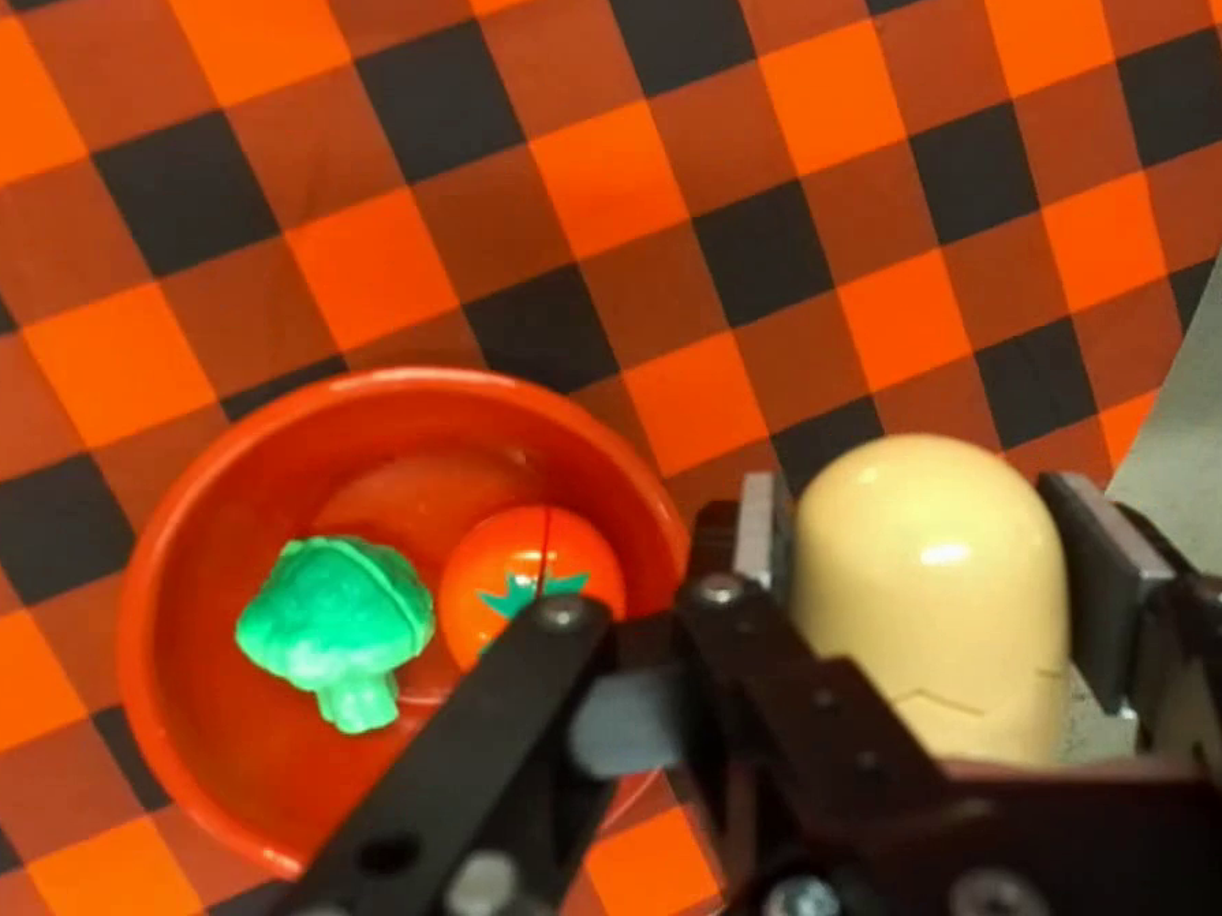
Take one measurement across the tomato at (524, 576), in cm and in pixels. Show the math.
Actual span ≈ 5.6 cm
Endpoints: (436, 605), (610, 549)
Span in pixels = sqrt((610 - 436)^2 + (605 - 549)^2) = 183 px
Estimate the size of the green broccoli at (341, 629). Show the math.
Actual span ≈ 4.7 cm
Endpoints: (304, 688), (392, 550)
Span in pixels = sqrt((392 - 304)^2 + (688 - 550)^2) = 164 px
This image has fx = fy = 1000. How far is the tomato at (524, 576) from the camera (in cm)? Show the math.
Depth = focal length * actual span / span in pixels = 1000 * 5.6 / 183 = 30.6 cm
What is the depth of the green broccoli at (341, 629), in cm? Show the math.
Depth = focal length * actual span / span in pixels = 1000 * 4.7 / 164 = 28.7 cm
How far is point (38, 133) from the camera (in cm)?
29.2
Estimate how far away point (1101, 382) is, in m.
0.378
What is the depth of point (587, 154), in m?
0.323
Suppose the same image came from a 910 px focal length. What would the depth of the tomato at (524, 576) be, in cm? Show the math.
Depth = focal length * actual span / span in pixels = 910 * 5.6 / 183 = 27.8 cm
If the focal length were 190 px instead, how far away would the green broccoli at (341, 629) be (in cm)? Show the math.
Depth = focal length * actual span / span in pixels = 190 * 4.7 / 164 = 5.4 cm
